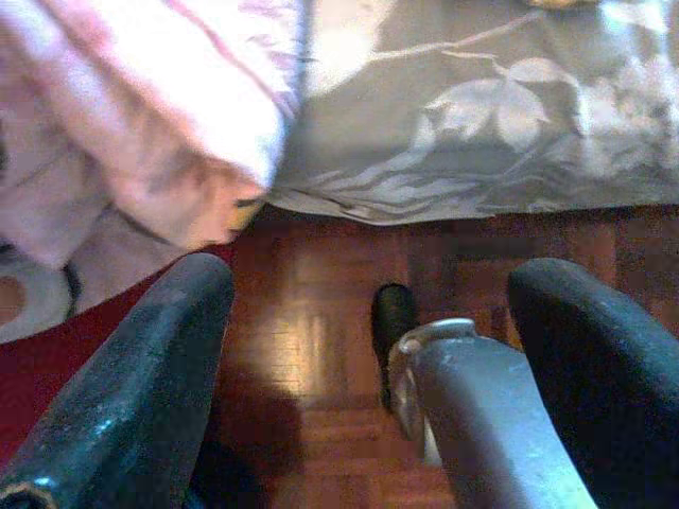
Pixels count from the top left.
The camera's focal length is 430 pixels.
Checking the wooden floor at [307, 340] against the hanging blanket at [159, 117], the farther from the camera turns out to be the wooden floor.
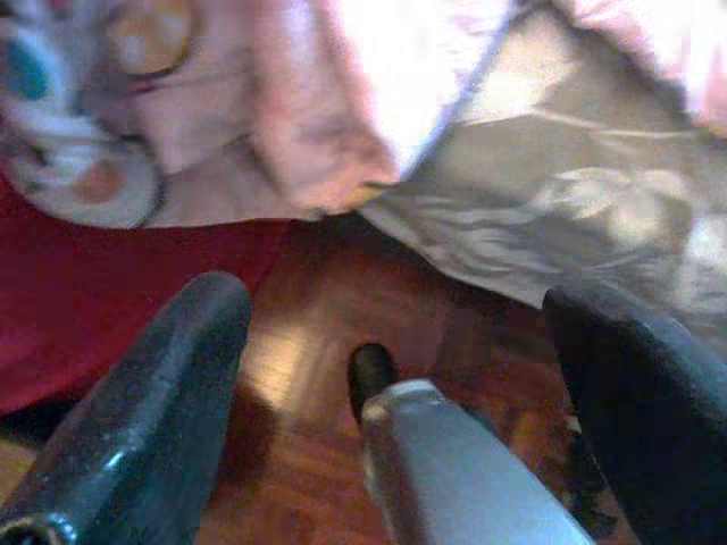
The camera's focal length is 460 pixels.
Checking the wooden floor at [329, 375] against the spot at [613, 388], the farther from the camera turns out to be the wooden floor at [329, 375].
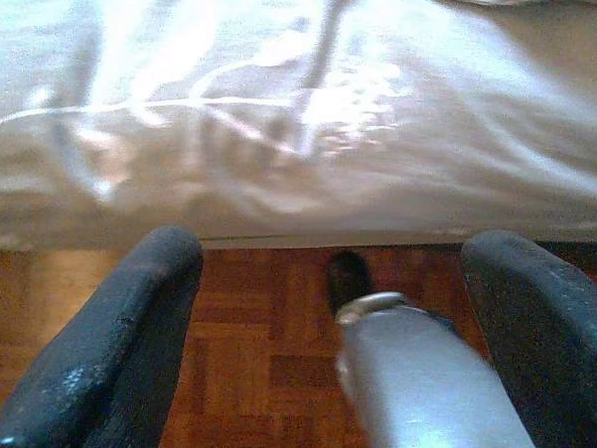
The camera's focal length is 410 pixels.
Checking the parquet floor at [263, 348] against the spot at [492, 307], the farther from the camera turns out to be the parquet floor at [263, 348].
